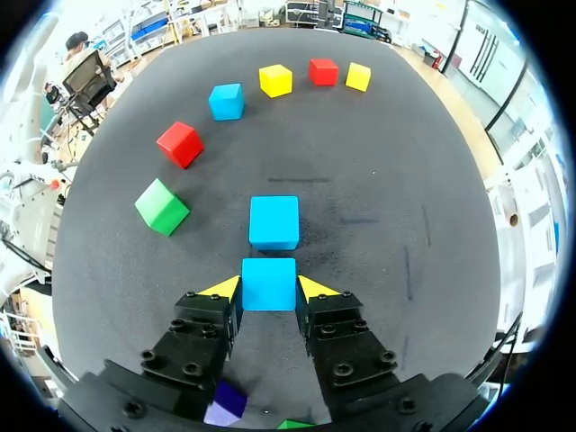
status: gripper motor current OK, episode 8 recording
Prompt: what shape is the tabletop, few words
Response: Rounded, roughly oval

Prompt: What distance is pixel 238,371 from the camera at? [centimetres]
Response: Around 10.3 centimetres

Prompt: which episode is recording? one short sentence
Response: Episode 8 is recording.

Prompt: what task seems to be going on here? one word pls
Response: Pick-and-place

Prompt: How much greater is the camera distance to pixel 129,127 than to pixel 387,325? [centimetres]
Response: Around 9.4 centimetres

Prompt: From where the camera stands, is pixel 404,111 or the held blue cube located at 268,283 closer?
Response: The held blue cube located at 268,283

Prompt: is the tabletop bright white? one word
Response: No

